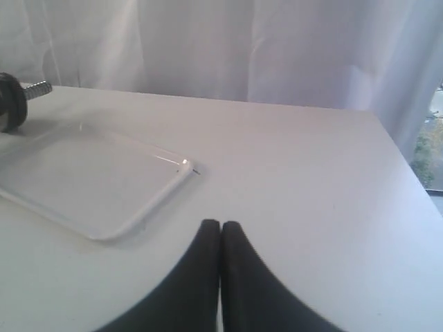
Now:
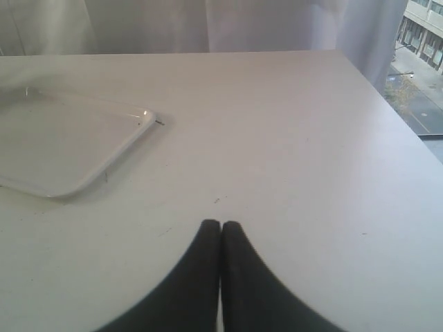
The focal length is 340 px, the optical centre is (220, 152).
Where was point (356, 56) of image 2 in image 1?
[391, 117]
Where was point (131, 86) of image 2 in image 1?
[173, 131]
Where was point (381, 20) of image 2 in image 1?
[418, 87]
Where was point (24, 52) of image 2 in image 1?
[80, 83]
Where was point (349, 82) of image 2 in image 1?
[381, 150]
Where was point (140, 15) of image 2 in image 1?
[188, 61]
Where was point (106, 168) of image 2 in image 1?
[145, 214]
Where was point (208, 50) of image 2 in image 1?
[246, 98]
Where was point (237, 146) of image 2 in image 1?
[266, 207]
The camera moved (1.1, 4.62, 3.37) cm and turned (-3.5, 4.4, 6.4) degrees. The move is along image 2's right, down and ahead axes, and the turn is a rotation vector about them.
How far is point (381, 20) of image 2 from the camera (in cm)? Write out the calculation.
In image 1: (418, 87)
Lens distortion: small
With the camera's turn undone = (418, 87) rotated by (3.5, -4.4, -6.4) degrees = (378, 48)
Parallax in y = 48 - 20 = 28 px
Pixels from centre = 48 - 152 = -104 px
Depth = (focal length · move down - pixels from centre · move ahead) / parallax = (340 · 4.62 - (-104) · 3.37) / 28 = (1570.8 - (-350.48)) / 28 = 1921.28 / 28 = 68.6 cm
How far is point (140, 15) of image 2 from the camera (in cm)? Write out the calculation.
In image 1: (188, 61)
Lens distortion: small
With the camera's turn undone = (188, 61) rotated by (3.5, -4.4, -6.4) degrees = (149, 43)
Parallax in y = 43 - 15 = 28 px
Pixels from centre = 43 - 152 = -109 px
Depth = (focal length · move down - pixels from centre · move ahead) / parallax = (340 · 4.62 - (-109) · 3.37) / 28 = (1570.8 - (-367.33)) / 28 = 1938.13 / 28 = 69.2 cm
